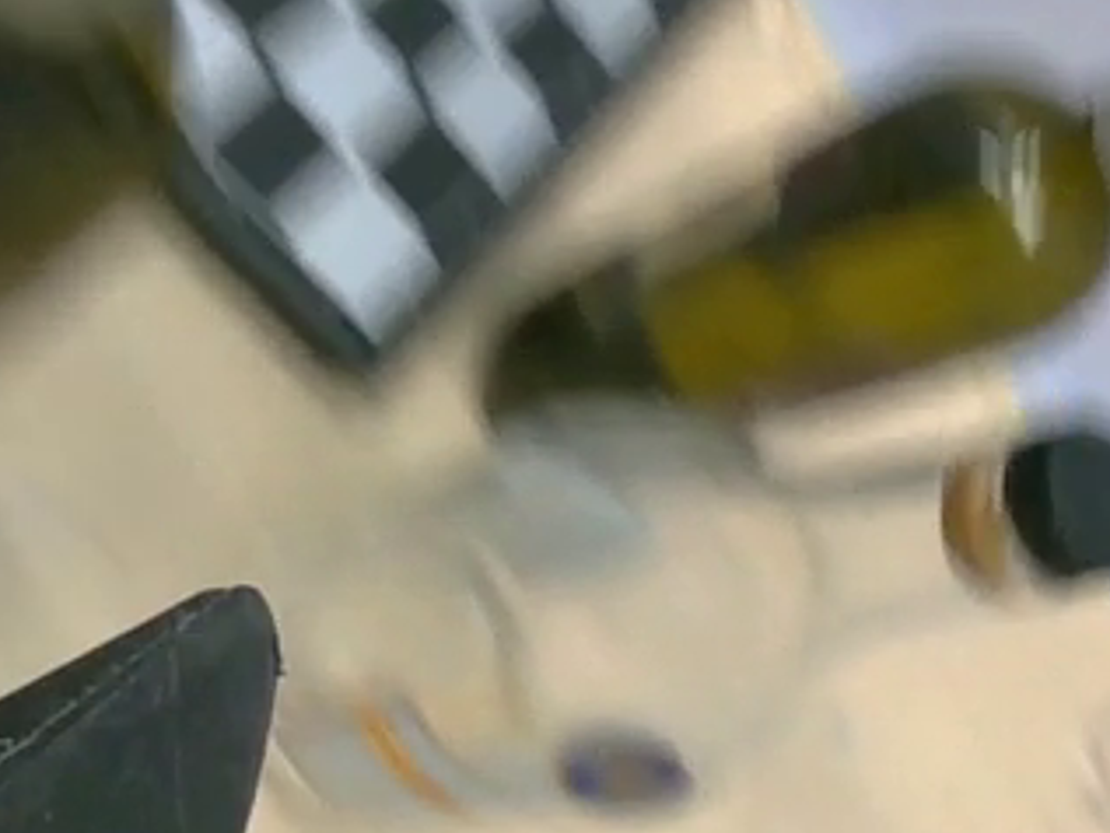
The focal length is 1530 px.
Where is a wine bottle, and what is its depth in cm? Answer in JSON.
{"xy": [933, 236], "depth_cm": 34.6}
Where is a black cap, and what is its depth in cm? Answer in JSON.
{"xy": [1076, 495], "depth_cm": 24.5}
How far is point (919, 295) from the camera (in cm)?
35.5
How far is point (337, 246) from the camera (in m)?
0.433
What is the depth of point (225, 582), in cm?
41.0
